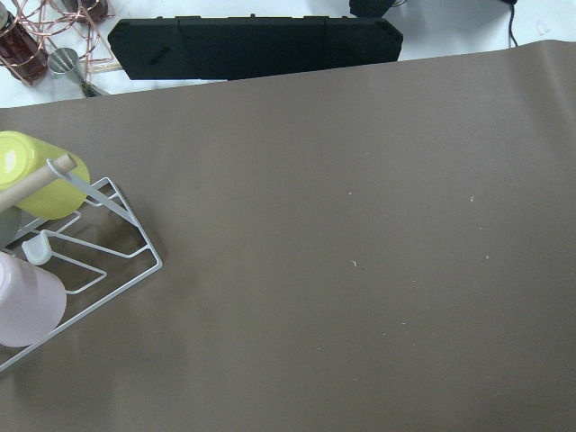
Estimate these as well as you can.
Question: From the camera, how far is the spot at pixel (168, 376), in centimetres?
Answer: About 45.9 centimetres.

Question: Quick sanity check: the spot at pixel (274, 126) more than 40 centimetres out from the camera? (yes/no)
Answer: Yes.

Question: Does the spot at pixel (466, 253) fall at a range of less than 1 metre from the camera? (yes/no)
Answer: Yes.

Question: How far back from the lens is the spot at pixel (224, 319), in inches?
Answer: About 18.7 inches.

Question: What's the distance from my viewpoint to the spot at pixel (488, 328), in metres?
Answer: About 0.467 metres.

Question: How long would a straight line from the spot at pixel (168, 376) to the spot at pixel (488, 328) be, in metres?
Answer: About 0.358 metres.

